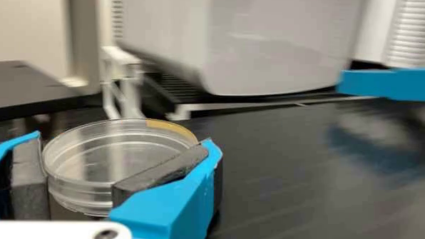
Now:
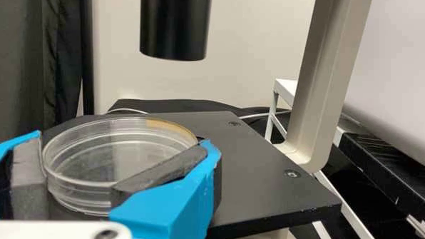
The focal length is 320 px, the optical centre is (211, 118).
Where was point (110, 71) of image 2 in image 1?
out of view
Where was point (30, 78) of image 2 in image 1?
out of view
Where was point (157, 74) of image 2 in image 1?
out of view
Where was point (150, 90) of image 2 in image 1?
out of view
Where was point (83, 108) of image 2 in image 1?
out of view
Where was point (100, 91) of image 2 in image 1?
out of view
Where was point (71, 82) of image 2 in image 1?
out of view
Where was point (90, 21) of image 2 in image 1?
out of view
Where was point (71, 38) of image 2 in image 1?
out of view
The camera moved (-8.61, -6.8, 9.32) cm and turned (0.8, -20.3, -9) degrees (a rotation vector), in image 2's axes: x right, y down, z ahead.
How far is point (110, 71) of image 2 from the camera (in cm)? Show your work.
In image 1: out of view, so can't triangulate
Estimated depth ≈ 90.1 cm
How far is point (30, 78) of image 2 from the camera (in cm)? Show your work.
In image 1: out of view, so can't triangulate
Estimated depth ≈ 78.0 cm
